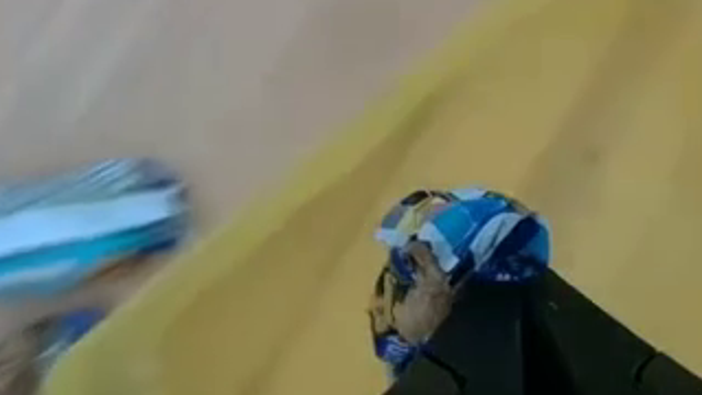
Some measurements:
Estimate the true distance between the spot at (477,29) and the blue-silver granola bar located at (457,246). [cm] A rough figure will do. 16 centimeters
Work out how far the spot at (126,25) is from the spot at (483,339). [cm] A rough figure will do. 20 centimeters
I wonder if the blue-silver granola bar located at (457,246) is further away from the camera than the spot at (126,25). Answer yes or no. No
What's the distance to the spot at (380,69) from the camera position, in cm? A rough figure will do. 25 centimeters
Assess if the spot at (477,29) is at a larger distance from the camera than the spot at (483,339). Answer yes or no. Yes
